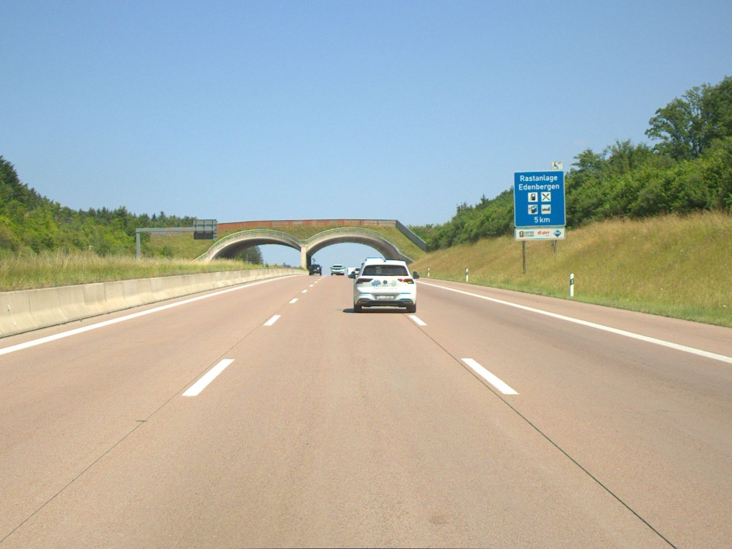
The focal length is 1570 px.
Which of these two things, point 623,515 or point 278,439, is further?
point 278,439

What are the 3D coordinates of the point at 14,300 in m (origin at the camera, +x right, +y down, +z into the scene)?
(-6.67, 0.50, 29.68)

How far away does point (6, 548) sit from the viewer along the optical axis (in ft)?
26.5

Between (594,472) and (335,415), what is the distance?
169 inches

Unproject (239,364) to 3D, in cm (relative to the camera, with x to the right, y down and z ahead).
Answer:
(-174, 123, 2152)

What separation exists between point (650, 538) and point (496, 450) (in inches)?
143

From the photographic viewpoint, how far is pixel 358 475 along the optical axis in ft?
35.5

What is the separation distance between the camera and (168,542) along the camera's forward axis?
8280mm

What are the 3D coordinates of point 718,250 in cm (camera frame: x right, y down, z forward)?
(1362, -90, 6076)

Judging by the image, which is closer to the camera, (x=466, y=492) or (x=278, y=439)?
(x=466, y=492)

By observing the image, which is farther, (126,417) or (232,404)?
(232,404)

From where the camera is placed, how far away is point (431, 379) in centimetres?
1919

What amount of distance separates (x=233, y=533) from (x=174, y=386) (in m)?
9.40

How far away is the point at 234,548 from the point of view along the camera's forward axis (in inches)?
319

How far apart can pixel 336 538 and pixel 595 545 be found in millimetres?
1372

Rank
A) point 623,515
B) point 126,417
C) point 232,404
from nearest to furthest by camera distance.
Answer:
point 623,515, point 126,417, point 232,404

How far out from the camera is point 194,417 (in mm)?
14659

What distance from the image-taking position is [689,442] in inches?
509

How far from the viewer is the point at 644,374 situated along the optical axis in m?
20.1

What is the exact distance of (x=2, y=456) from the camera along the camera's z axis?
11.7 meters

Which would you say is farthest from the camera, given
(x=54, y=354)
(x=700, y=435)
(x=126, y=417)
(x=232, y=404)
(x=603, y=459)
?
(x=54, y=354)

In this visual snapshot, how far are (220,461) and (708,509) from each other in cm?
368

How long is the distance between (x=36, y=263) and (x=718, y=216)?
146ft
